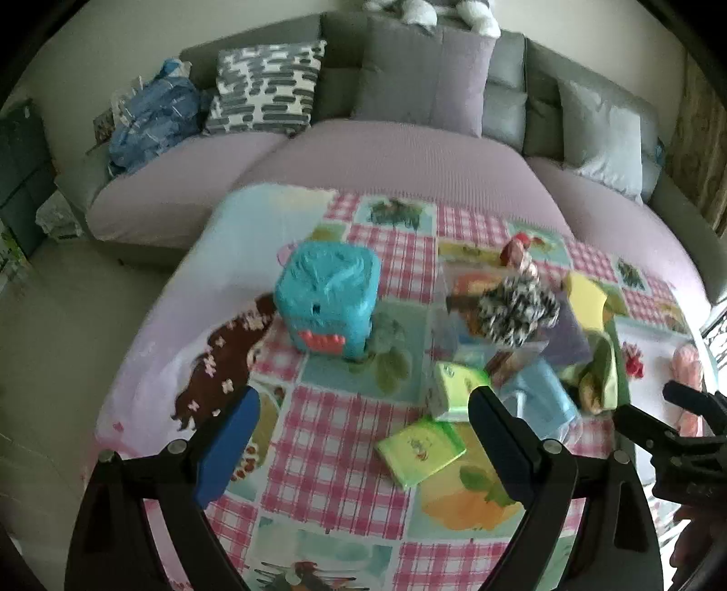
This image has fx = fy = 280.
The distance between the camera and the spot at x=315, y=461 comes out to 213 mm.
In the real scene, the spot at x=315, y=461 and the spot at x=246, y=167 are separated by 671 mm, point to point.
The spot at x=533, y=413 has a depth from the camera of 219 mm.
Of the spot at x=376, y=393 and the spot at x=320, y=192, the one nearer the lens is the spot at x=376, y=393.
